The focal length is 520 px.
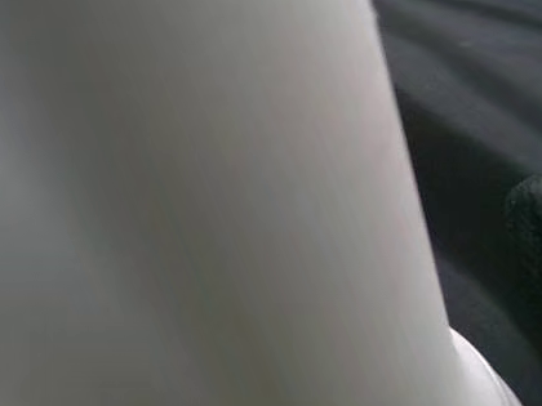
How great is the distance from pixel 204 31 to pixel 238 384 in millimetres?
39

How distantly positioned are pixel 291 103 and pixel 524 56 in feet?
0.69

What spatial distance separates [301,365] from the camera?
61 millimetres

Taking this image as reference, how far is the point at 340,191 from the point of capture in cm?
5.7

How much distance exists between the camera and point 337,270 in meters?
0.06

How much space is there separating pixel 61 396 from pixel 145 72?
3.7 cm

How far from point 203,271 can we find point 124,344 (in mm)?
12

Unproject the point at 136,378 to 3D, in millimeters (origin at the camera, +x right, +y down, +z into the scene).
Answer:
(-15, 19, 58)

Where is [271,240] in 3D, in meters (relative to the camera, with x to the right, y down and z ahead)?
(0.000, 0.004, 0.055)

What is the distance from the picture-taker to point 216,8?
0.05 metres

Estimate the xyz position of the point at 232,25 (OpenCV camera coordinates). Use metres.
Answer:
(-0.003, -0.016, 0.047)

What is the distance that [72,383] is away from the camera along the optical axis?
58mm

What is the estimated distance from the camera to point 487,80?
0.21m

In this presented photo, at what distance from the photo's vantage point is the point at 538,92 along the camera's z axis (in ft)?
0.65

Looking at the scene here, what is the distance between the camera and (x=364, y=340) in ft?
0.20

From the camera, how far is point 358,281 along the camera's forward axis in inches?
2.36
